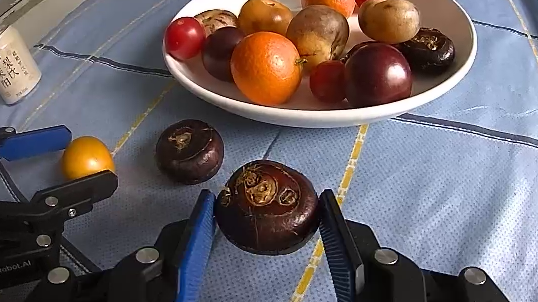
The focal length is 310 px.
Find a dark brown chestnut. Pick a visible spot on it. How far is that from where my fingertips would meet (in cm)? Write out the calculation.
Where the fingertips would meet: at (271, 205), depth ≈ 12.9 cm
Dark brown chestnut: at (266, 207), depth ≈ 10.7 cm
Ahead = object depth - fingertip depth = 10.7 - 12.9 = -2.2 cm
Right of the fingertips ≈ -0.2 cm
Down from the fingertips ≈ -0.6 cm
Straight-line distance = √(ahead² + right² + down²) = √((-2.2)² + (-0.2)² + (-0.6)²) = 2.3 cm
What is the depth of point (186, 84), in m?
0.184
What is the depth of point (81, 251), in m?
0.148
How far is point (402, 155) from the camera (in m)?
0.167
